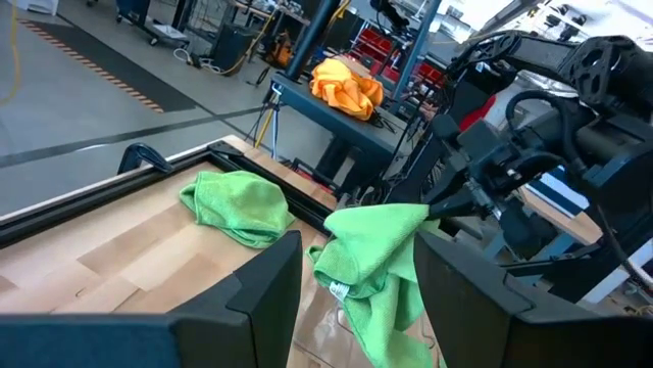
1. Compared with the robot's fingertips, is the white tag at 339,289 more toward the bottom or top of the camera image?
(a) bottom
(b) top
(a) bottom
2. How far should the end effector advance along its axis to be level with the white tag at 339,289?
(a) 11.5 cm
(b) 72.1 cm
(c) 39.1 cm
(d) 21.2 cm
(d) 21.2 cm
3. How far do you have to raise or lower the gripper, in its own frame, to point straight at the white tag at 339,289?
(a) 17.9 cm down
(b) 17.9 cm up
(a) 17.9 cm down
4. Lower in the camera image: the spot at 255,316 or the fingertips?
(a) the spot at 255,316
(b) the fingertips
(a) the spot at 255,316
